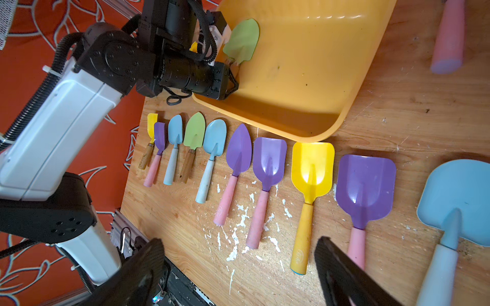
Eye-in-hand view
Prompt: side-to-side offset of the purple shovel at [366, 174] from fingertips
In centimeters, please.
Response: right: 18.8 cm

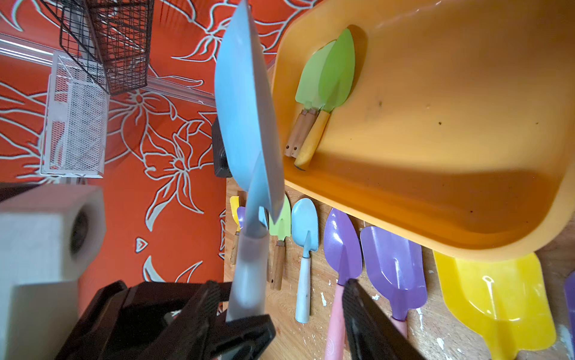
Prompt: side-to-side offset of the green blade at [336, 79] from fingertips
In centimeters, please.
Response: right: 8.6 cm

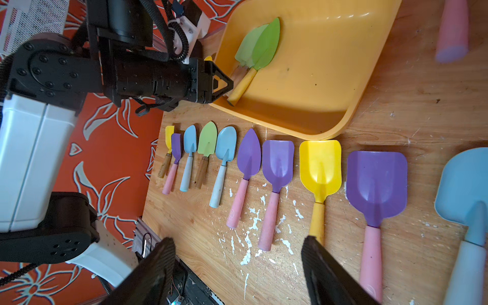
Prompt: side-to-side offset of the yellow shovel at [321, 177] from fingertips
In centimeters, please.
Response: right: 14.4 cm

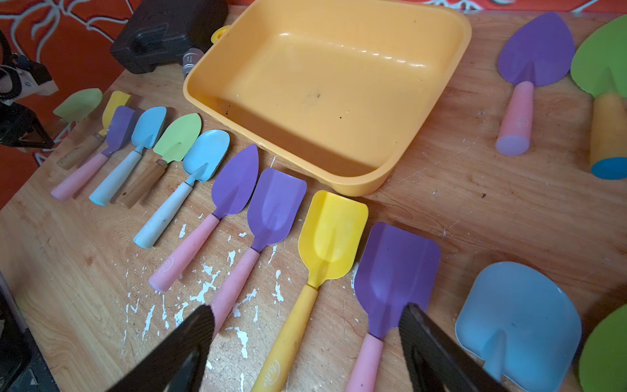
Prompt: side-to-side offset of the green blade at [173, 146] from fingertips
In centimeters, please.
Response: left: 24.9 cm

